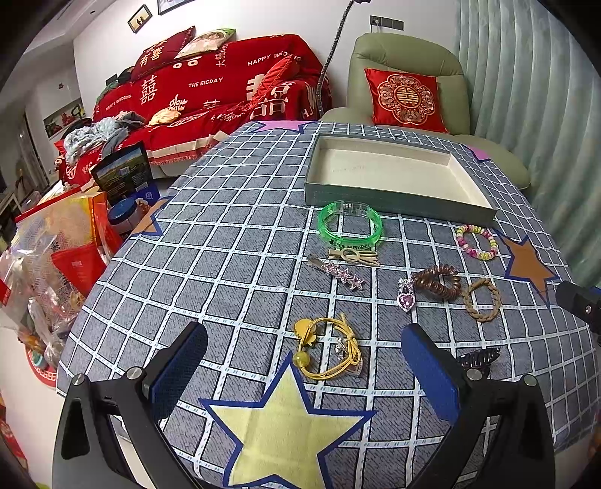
Query: what depth is the point at [353, 136] at
Answer in cm.
Result: The estimated depth of the point at [353, 136] from the camera is 41.4cm.
Query: what depth is the empty grey-green tray at [394, 205] at
Answer in cm.
Result: The estimated depth of the empty grey-green tray at [394, 205] from the camera is 28.4cm.
Query: what depth is the red sofa at [210, 94] at
Answer in cm.
Result: The estimated depth of the red sofa at [210, 94] from the camera is 131.7cm.
Query: what depth is the star hair clip at [338, 272] at
Answer in cm.
Result: The estimated depth of the star hair clip at [338, 272] from the camera is 22.9cm.
